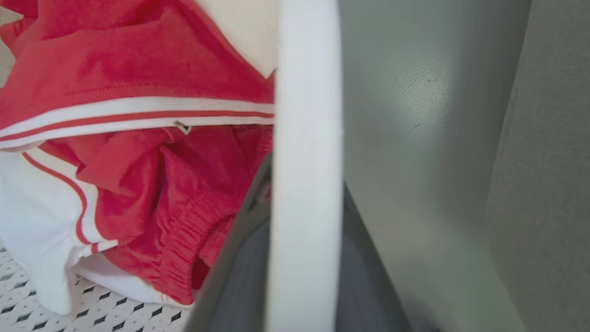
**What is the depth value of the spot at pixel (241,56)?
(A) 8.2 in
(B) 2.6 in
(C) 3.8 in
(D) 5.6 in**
D

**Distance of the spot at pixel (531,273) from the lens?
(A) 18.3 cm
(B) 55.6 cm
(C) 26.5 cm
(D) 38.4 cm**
A

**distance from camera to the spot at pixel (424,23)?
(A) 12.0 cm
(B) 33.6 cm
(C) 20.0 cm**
B

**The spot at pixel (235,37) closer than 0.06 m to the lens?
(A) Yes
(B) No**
B

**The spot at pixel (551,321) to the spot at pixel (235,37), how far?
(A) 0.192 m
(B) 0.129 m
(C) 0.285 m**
A

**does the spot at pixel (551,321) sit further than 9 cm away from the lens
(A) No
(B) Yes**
B

